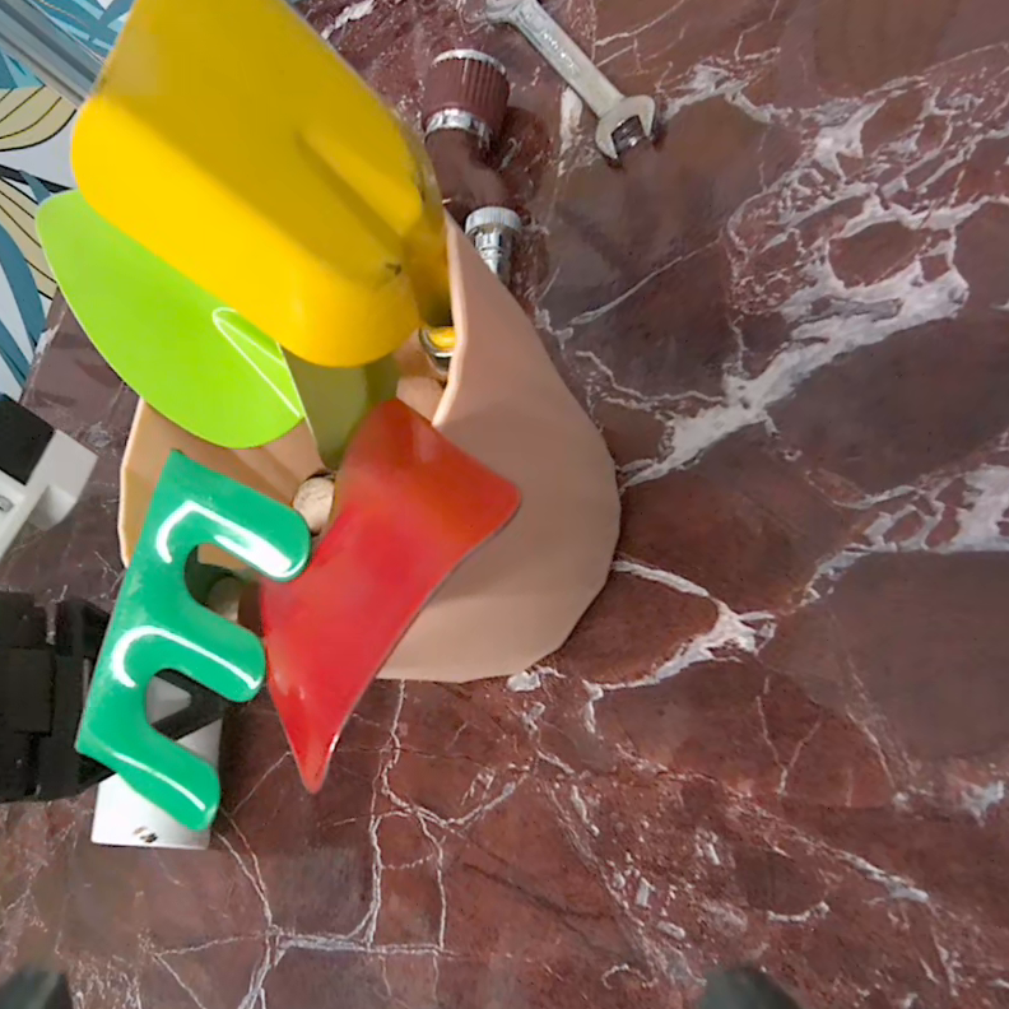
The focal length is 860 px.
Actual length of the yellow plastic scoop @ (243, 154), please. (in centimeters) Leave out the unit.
8.4
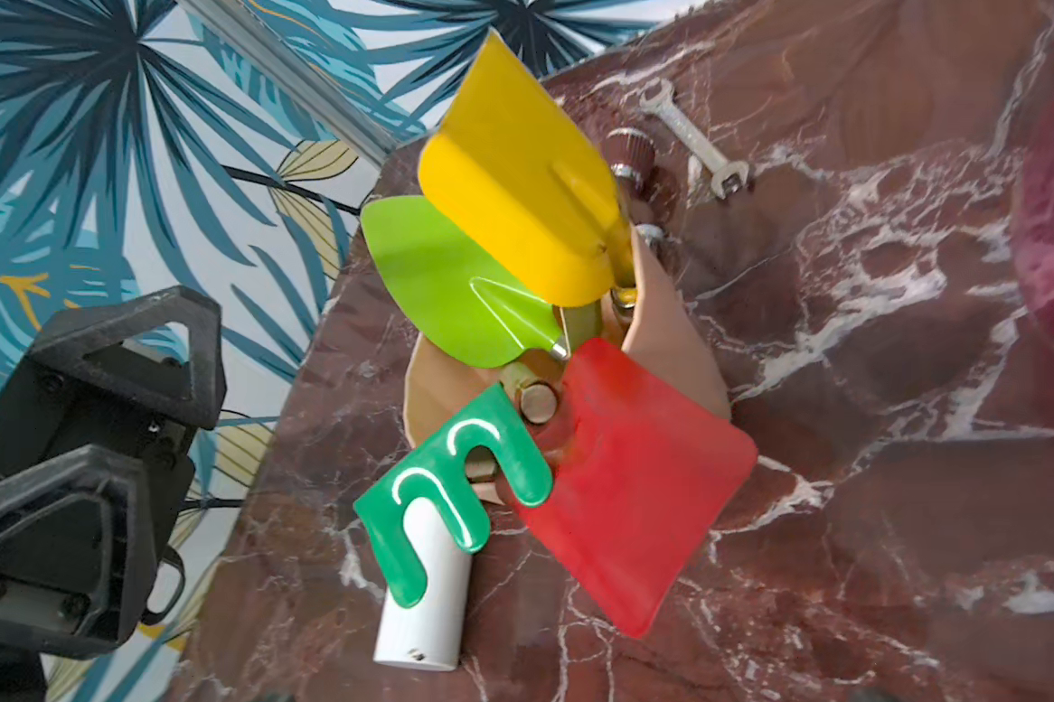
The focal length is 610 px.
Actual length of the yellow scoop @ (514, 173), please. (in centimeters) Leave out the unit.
8.2
